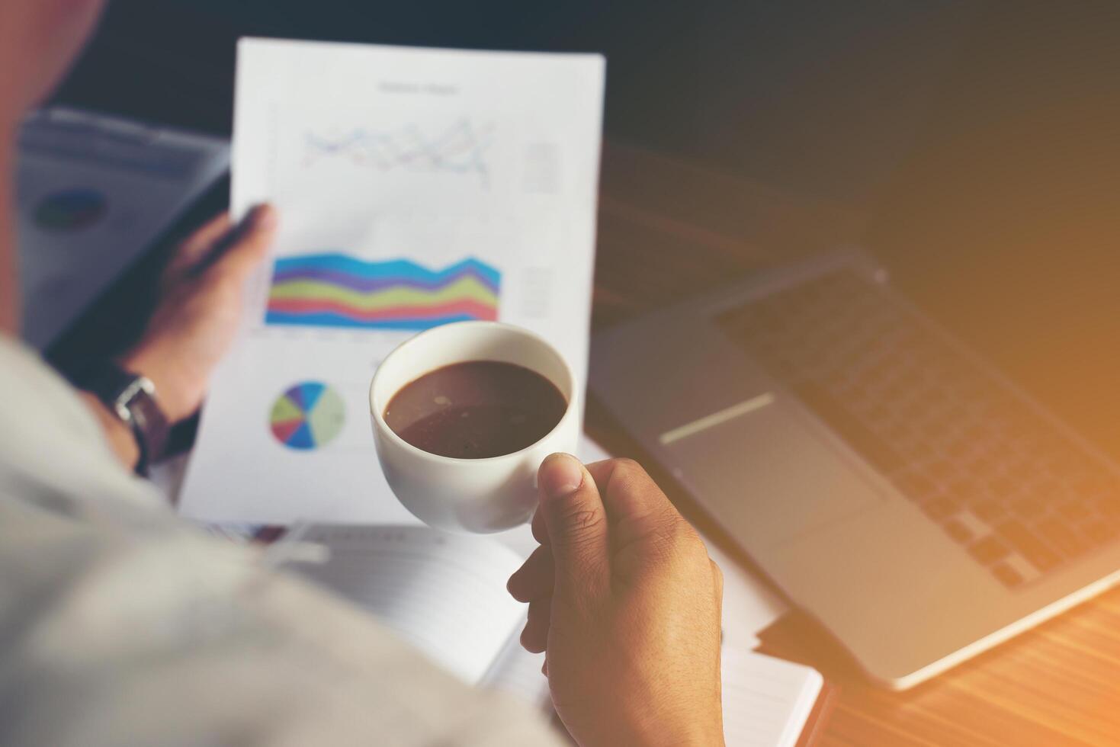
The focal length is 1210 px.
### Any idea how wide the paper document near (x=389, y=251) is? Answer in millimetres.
228 millimetres

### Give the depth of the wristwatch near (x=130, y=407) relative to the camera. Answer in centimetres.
62.1 centimetres

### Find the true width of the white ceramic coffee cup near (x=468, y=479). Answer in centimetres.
8.3 centimetres

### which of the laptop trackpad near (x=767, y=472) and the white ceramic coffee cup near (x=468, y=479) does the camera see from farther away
the laptop trackpad

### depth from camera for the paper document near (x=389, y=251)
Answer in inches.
26.4 inches

